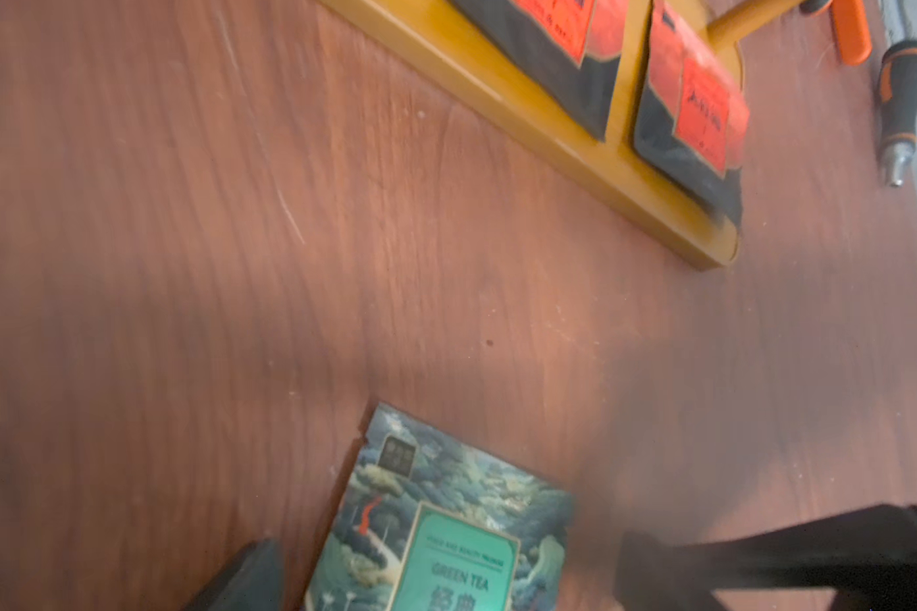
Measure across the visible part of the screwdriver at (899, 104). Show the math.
Real span ≈ 14.2 cm
Edge pixels: (889, 184), (908, 39)
Span in pixels = √((908 - 889)² + (184 - 39)²) = 146 px
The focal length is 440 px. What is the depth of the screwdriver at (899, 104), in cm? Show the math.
Depth = focal length × real span / span in pixels = 440 × 14.2 / 146 = 42.8 cm
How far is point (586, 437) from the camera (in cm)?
16.3
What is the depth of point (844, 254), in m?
0.337
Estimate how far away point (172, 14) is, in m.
0.107
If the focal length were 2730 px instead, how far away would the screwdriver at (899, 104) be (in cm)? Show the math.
Depth = focal length × real span / span in pixels = 2730 × 14.2 / 146 = 265.5 cm
